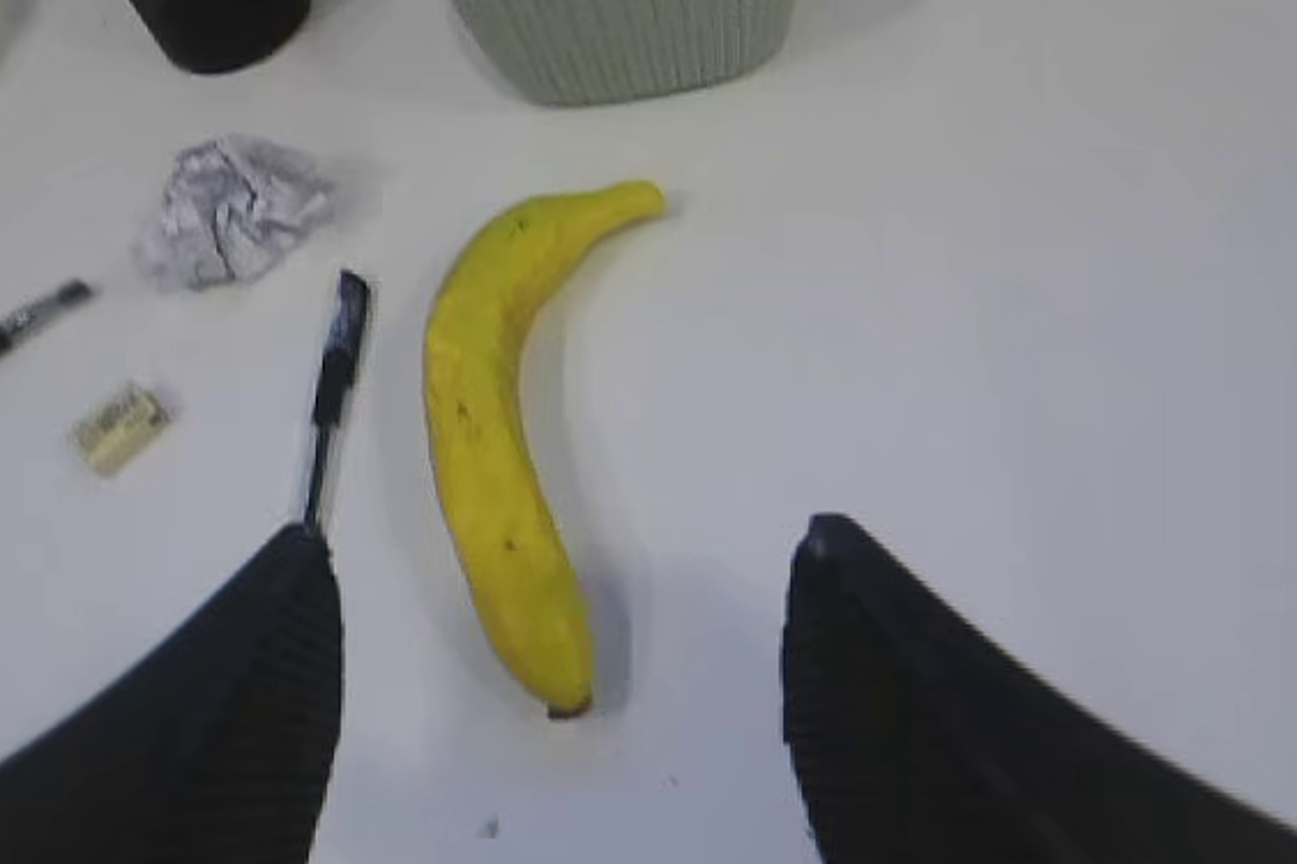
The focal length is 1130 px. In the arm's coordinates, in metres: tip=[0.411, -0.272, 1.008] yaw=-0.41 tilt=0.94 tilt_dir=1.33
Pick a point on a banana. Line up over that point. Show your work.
Banana: at (498, 441)
Going straight down, the gripper lands at: (725, 785)
Gap right in the picture ≈ -0.062 m
Gap up in the picture ≈ 0.103 m
Picture right, in the arm's axes = (cos(yaw), sin(yaw)) = (cos(-0.41), sin(-0.41)) = (0.917, -0.399)
Picture up, in the arm's axes = (-sin(yaw), cos(yaw)) = (0.399, 0.917)
Move = gap right * picture right + gap up * picture up = -0.062 * (0.917, -0.399) + 0.103 * (0.399, 0.917) = (-0.016, 0.119) m
New position = tip + move = (0.411, -0.272) + (-0.016, 0.119) = (0.395, -0.153) m
Length of the move = sqrt((-0.016)^2 + 0.119^2) = 0.120 m
Lined up before the move (within 0.02 m)? 0.120 >= 0.02, so no
